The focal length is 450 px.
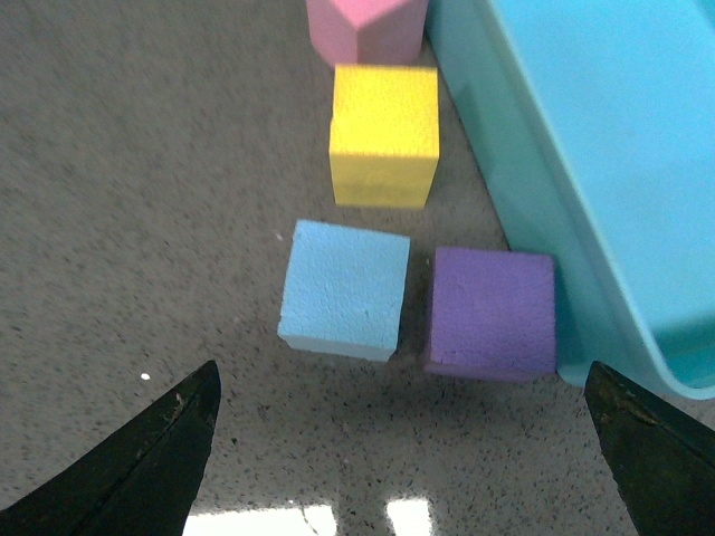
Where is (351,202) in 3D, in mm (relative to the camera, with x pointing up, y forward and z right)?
(46, 288, -4)

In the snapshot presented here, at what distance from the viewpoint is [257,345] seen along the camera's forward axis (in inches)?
10.39

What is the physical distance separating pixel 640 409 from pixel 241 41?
0.353 m

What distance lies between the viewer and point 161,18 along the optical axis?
0.343m

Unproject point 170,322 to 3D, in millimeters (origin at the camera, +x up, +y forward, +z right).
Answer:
(-29, 268, -113)

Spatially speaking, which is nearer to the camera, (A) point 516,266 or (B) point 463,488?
(A) point 516,266

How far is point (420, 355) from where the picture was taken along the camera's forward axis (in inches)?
10.28

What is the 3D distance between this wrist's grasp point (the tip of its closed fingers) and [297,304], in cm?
12.0

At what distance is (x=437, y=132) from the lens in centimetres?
23.5

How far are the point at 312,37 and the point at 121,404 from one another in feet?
0.907

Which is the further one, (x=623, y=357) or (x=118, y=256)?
(x=118, y=256)

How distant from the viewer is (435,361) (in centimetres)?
20.5

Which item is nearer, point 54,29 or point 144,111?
point 144,111

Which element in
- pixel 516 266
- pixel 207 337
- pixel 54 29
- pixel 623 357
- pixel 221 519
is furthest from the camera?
pixel 54 29

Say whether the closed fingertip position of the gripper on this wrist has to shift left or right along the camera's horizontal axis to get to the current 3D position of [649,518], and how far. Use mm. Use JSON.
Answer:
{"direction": "right", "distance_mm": 45}

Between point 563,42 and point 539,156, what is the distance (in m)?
0.181

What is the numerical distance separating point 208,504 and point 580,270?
0.224 meters

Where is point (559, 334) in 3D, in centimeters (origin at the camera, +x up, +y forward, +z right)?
(-3.3, 24.2, 11.0)

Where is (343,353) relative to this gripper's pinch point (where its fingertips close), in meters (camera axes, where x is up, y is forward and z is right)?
(-0.022, 0.145, -0.016)

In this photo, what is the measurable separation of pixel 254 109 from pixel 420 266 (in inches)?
6.42

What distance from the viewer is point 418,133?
0.235 m

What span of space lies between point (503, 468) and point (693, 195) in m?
0.219

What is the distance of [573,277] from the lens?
21.0 cm

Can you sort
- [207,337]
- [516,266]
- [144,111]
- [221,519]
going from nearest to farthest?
[516,266] < [221,519] < [207,337] < [144,111]

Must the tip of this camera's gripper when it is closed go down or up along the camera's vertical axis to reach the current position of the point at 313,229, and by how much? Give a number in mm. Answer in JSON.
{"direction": "up", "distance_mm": 45}

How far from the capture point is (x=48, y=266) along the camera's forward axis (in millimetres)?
278

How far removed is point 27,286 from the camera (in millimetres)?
274
